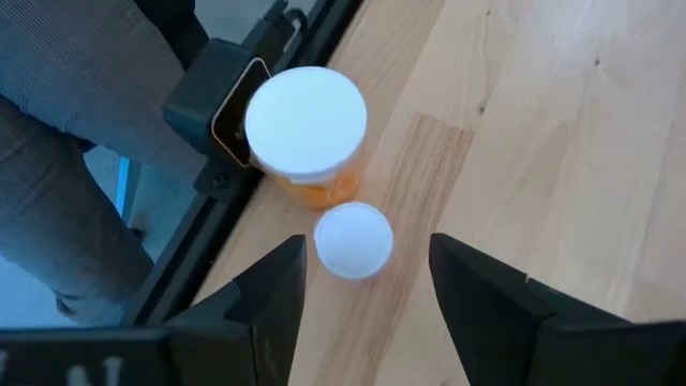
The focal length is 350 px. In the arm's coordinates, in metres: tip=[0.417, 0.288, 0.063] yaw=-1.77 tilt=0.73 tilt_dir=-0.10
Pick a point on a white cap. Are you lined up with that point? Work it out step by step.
White cap: at (306, 113)
Spot straight below the gripper: (375, 276)
Offset right in the picture ≈ -0.024 m
Offset up in the picture ≈ 0.051 m
Picture right, in the arm's axes = (cos(yaw), sin(yaw)) = (cos(-1.77), sin(-1.77)) = (-0.198, -0.980)
Picture up, in the arm's axes = (-sin(yaw), cos(yaw)) = (0.980, -0.198)
Move = offset right × picture right + offset up × picture up = -0.024 × (-0.198, -0.980) + 0.051 × (0.980, -0.198) = (0.055, 0.013) m
Goal = tip + move = (0.417, 0.288) + (0.055, 0.013) = (0.472, 0.301) m
Length of the move = √(0.055² + 0.013²) = 0.057 m
Lined up (within 0.02 m)? 0.057 ≥ 0.02, so no
